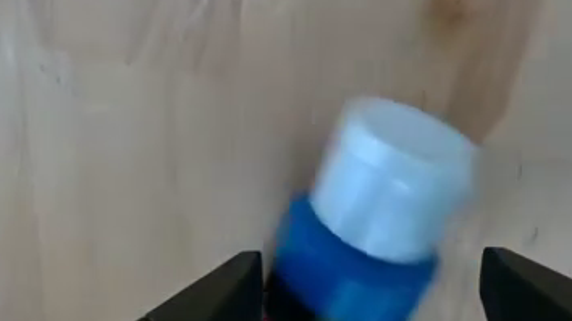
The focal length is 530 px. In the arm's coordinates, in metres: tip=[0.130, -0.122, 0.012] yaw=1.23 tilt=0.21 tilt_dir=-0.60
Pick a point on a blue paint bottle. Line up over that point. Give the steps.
Blue paint bottle: pixel (359, 228)
Spot straight below the gripper: (367, 265)
Offset right in the image: about -0.003 m
Offset up in the image: about 0.012 m
Image right, in the arm's axes = (cos(yaw), sin(yaw)) = (cos(1.23), sin(1.23)) = (0.334, 0.942)
Image up, in the arm's axes = (-sin(yaw), cos(yaw)) = (-0.942, 0.334)
Move = offset right * image right + offset up * image up = -0.003 * (0.334, 0.942) + 0.012 * (-0.942, 0.334) = (-0.012, 0.001) m
Target = tip + move = (0.130, -0.122) + (-0.012, 0.001) = (0.118, -0.121) m
Length of the move = sqrt((-0.012)^2 + 0.001^2) = 0.012 m
Lined up already (within 0.02 m)? 0.012 < 0.02, so yes
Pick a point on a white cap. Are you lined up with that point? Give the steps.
White cap: pixel (396, 175)
Spot straight below the gripper: (367, 265)
Offset right in the image: about 0.004 m
Offset up in the image: about 0.023 m
Image right, in the arm's axes = (cos(yaw), sin(yaw)) = (cos(1.23), sin(1.23)) = (0.334, 0.942)
Image up, in the arm's axes = (-sin(yaw), cos(yaw)) = (-0.942, 0.334)
Move = offset right * image right + offset up * image up = 0.004 * (0.334, 0.942) + 0.023 * (-0.942, 0.334) = (-0.020, 0.011) m
Target = tip + move = (0.130, -0.122) + (-0.020, 0.011) = (0.110, -0.111) m
Length of the move = sqrt((-0.020)^2 + 0.011^2) = 0.023 m
Lined up (within 0.02 m)? 0.023 >= 0.02, so no
